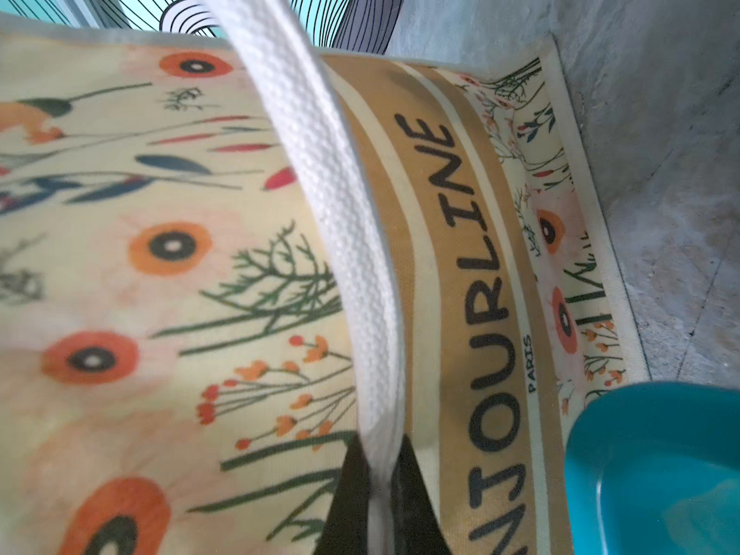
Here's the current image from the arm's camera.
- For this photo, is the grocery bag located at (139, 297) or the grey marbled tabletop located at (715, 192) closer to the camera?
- The grocery bag.
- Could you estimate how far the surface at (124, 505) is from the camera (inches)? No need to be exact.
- Approximately 3 in.
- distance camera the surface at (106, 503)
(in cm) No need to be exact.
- Approximately 7 cm.
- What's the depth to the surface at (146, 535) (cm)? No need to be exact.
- Approximately 7 cm.
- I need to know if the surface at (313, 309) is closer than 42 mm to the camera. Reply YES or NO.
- NO.
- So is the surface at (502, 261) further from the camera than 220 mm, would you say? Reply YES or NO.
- NO.
